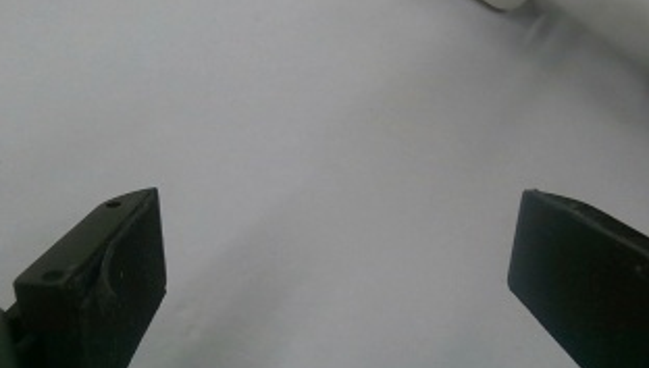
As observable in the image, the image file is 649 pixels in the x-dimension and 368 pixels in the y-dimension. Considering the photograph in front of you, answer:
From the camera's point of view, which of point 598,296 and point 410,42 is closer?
point 598,296

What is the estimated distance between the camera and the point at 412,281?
18.8 centimetres

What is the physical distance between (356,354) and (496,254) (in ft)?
0.294

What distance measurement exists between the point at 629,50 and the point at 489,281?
298 mm

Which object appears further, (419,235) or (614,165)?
(614,165)

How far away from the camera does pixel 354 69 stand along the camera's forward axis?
10.16 inches

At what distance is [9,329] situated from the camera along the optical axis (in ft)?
0.198

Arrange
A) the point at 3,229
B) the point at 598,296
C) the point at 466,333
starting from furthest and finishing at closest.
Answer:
the point at 466,333 → the point at 3,229 → the point at 598,296

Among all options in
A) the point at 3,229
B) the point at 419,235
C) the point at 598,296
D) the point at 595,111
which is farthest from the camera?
the point at 595,111

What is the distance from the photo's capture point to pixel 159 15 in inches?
9.11

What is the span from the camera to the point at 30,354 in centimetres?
6.0

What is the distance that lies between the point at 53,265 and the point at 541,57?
35.2 centimetres

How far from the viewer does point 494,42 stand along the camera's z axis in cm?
32.8

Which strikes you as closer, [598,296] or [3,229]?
[598,296]

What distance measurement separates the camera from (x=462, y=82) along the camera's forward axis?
0.943ft

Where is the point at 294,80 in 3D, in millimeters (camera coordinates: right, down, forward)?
(-16, -54, 237)

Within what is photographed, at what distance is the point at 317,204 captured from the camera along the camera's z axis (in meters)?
0.195

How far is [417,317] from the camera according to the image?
179mm

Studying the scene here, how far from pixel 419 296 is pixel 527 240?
0.092 m

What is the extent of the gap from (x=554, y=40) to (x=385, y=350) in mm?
297

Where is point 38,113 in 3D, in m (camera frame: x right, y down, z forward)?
(-0.115, -0.029, 0.174)

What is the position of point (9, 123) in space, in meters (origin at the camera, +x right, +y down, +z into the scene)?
(-0.122, -0.024, 0.167)

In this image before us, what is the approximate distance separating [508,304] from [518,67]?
18.6 centimetres
